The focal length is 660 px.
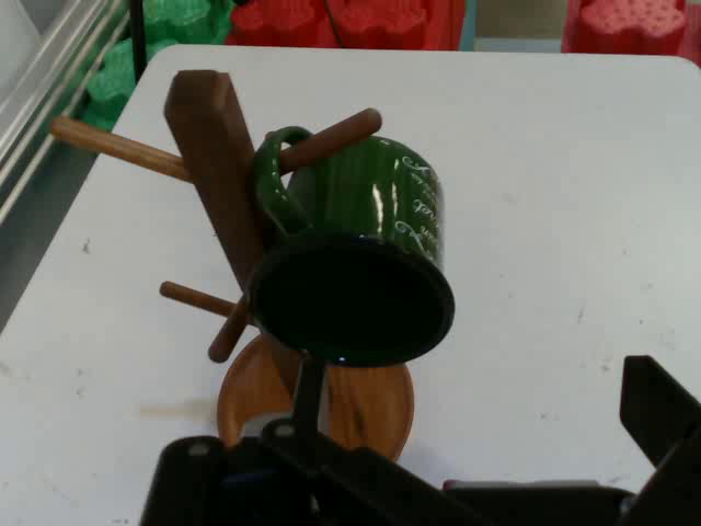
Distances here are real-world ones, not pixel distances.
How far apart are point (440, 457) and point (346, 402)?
7.8 cm

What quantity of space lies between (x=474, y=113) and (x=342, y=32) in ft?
0.926

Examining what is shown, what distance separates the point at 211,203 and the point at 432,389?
284 mm

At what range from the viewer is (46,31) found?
86.3cm

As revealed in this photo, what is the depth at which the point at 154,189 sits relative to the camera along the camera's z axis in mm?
669

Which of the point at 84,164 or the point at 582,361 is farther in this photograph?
the point at 84,164

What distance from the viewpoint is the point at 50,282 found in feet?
2.019

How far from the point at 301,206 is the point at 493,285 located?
31.6cm

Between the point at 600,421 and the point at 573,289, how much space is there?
0.112 meters

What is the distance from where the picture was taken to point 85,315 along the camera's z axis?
0.588m

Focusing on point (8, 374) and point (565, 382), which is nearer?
point (565, 382)

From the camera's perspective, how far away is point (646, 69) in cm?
68.2

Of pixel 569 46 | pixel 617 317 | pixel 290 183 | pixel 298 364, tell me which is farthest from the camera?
pixel 569 46

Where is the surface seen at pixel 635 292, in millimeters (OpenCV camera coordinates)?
(228, 24, 534)

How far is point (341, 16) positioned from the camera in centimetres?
88.2

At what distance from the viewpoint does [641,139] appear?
0.628m

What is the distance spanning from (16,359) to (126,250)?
13.2 cm

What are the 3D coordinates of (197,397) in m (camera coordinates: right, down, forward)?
(-0.122, 0.108, 0.529)

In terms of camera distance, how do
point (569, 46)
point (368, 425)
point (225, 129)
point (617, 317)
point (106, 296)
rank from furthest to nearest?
1. point (569, 46)
2. point (106, 296)
3. point (617, 317)
4. point (368, 425)
5. point (225, 129)

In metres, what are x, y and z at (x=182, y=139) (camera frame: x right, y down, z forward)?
(-0.063, -0.046, 0.249)

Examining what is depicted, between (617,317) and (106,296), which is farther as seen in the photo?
(106,296)

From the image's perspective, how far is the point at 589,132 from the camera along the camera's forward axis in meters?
0.641

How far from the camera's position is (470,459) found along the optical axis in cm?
47.2
